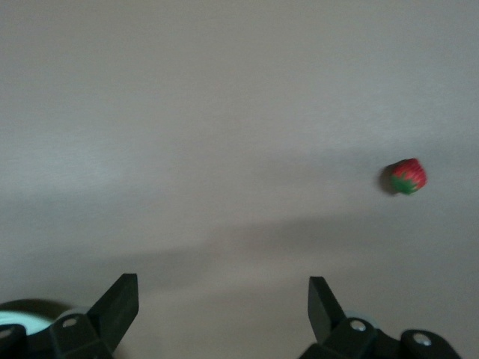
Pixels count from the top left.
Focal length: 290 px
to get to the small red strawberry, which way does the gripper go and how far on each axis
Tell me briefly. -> Travel 167 millimeters to the right, 59 millimeters up and 114 millimeters forward.
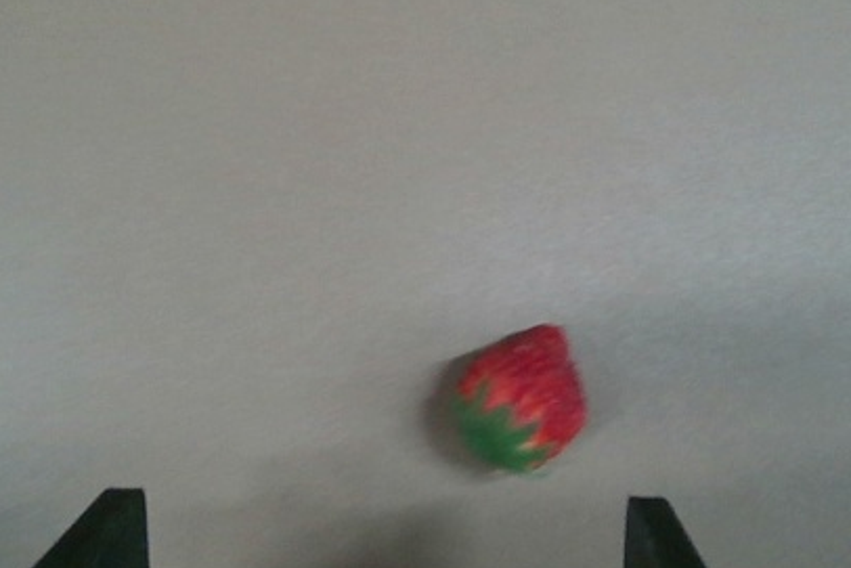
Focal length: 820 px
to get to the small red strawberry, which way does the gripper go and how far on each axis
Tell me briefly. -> Travel 29 millimeters to the right, 23 millimeters up and 22 millimeters forward.
